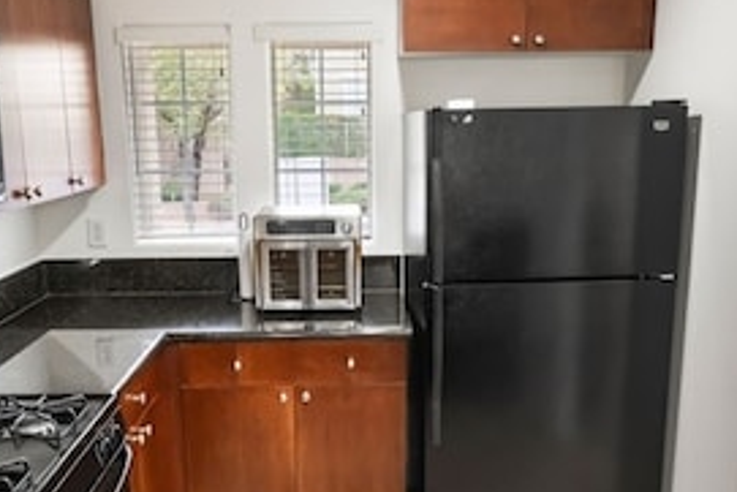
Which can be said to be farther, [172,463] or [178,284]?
[178,284]

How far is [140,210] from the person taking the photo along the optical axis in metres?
3.32

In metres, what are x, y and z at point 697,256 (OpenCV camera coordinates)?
(1.07, 0.04, 2.56)

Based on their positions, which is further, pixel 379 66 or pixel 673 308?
pixel 379 66

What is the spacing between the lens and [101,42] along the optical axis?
320 centimetres

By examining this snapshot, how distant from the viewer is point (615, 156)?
2.55 metres

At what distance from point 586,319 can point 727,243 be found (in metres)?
0.50

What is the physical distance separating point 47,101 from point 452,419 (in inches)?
68.3

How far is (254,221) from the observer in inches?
116

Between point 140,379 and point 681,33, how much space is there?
7.03 feet

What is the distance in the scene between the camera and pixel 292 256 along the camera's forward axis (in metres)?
2.96

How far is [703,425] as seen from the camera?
8.18 feet

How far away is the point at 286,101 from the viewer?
3.29 metres

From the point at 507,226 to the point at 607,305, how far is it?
44 cm

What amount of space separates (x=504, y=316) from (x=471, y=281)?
166 millimetres

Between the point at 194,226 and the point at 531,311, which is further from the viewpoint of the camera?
the point at 194,226

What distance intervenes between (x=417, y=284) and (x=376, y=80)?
35.6 inches

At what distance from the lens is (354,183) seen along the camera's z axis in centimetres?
334

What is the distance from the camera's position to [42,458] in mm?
1659

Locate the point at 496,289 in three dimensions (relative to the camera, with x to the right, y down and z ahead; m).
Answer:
(0.42, 0.15, 2.59)

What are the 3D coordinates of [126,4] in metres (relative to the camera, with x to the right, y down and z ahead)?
(-0.97, -0.96, 3.18)
